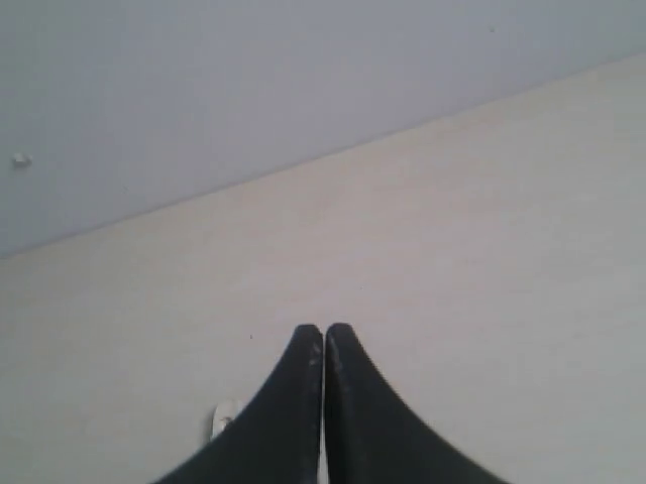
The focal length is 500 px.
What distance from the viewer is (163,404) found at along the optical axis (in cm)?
45.4

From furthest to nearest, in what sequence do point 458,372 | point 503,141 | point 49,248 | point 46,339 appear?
point 49,248 → point 46,339 → point 503,141 → point 458,372

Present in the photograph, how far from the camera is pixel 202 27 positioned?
47.0cm

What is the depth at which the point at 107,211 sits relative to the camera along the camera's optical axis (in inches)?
25.73

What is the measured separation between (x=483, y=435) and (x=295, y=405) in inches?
11.93

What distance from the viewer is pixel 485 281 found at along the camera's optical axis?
1.356 feet

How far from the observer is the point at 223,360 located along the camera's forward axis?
46.1 cm

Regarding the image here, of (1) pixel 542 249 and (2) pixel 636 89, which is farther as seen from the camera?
(2) pixel 636 89

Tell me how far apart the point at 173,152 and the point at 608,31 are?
1.539ft

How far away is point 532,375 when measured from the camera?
35.2cm

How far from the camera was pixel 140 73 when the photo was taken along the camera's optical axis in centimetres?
50.5

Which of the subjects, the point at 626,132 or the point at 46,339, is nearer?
the point at 626,132

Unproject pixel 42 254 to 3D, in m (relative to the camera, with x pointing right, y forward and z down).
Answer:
(-0.388, 0.699, 0.044)

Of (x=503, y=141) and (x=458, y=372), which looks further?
(x=503, y=141)

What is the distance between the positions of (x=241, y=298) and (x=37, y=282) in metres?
0.331

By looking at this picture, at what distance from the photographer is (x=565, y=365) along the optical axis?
348mm

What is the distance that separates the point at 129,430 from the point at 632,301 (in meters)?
0.423

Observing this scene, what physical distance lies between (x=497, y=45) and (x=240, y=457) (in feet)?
1.644

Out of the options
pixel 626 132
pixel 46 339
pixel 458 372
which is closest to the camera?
pixel 458 372

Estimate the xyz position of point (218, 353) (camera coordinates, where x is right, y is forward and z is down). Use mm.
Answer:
(-97, 468, 123)

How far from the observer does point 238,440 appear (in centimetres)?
7.1

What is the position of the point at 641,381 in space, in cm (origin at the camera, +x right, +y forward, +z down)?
(20.7, 32.4, 10.3)

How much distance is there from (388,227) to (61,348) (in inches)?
15.13
